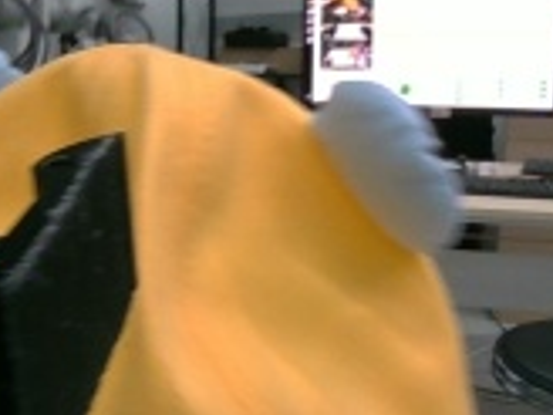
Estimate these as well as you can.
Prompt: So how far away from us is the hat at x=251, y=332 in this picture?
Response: 0.15 m

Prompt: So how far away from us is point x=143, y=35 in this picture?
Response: 3.39 m

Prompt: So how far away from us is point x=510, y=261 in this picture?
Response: 1.87 m

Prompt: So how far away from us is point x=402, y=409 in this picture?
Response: 0.17 m

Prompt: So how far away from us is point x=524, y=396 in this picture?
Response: 1.06 m

